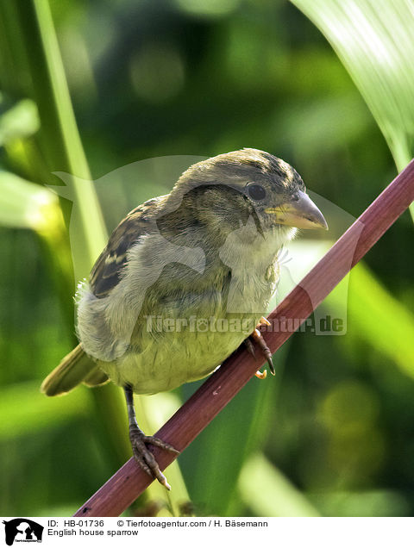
I want to know how far the bird is from the camera.
Options: 49.8 cm | 25.2 cm | 35.5 cm | 18.0 cm

25.2 cm

is pixel column 363, row 426 more distant from the lens than pixel column 176, row 442
Options: No | Yes

Yes

From the camera, how far is pixel column 104, row 267?
Options: 43.2 cm | 27.4 cm

27.4 cm

How far apart are the bird at pixel column 186, row 283 and pixel column 176, row 442 in real space, point to point?
Options: 5.1 cm | 2.9 cm | 9.2 cm

5.1 cm

What distance is pixel column 12, row 42 from the camera at?
Options: 13.1 cm | 25.4 cm | 49.2 cm | 95.3 cm

25.4 cm

Pixel column 104, row 267 to pixel column 363, row 426, how far?
Options: 1.5 cm | 5.0 cm | 9.2 cm | 2.8 cm

9.2 cm

